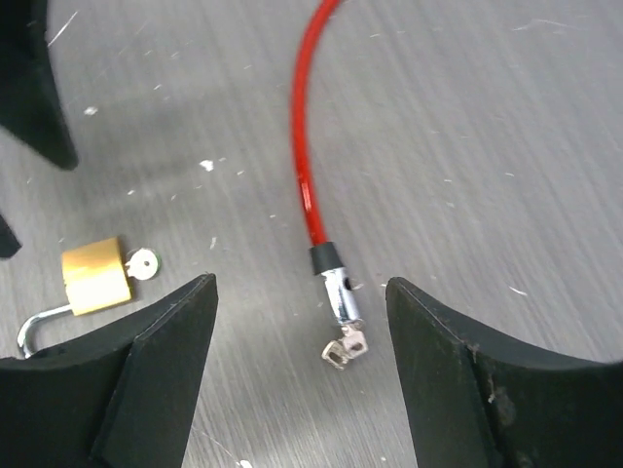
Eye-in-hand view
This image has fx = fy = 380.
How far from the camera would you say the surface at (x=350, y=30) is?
353 mm
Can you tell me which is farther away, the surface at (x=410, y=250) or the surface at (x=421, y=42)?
the surface at (x=421, y=42)
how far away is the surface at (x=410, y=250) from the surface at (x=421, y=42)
201 mm
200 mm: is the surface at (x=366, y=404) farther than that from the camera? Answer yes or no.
yes
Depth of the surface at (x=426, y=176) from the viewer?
326 mm
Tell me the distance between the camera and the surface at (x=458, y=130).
340 mm
